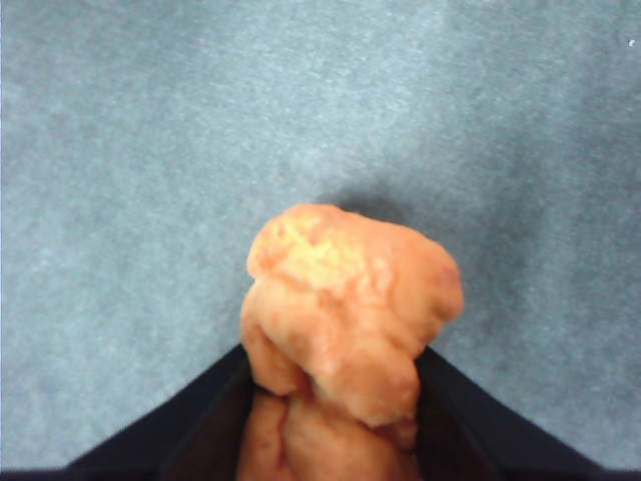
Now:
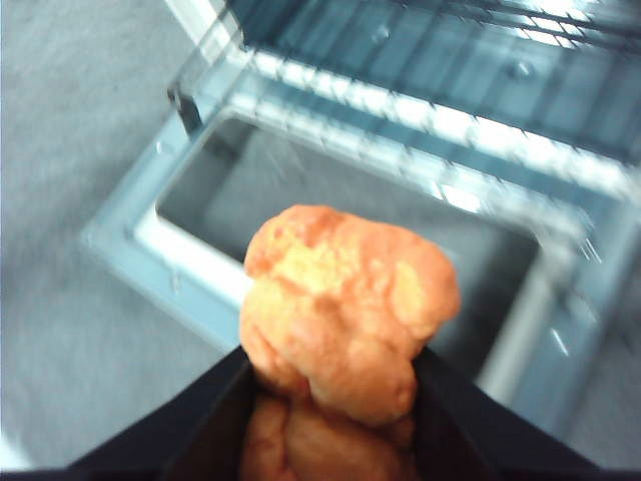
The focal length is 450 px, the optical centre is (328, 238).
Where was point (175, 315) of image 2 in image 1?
out of view
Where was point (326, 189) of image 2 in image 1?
out of view
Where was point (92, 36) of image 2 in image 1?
out of view
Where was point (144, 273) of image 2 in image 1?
out of view
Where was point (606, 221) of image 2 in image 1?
out of view
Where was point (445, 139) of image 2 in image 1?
out of view
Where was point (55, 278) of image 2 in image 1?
out of view
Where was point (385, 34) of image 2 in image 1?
out of view
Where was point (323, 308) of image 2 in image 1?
moved
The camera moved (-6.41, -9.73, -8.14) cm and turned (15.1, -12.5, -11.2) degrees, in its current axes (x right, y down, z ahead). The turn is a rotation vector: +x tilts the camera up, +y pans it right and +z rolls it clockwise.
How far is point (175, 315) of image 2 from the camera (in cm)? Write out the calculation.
In image 1: out of view, so can't triangulate
Depth ≈ 30.5 cm
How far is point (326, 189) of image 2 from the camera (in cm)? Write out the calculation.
In image 1: out of view, so can't triangulate
Depth ≈ 31.2 cm
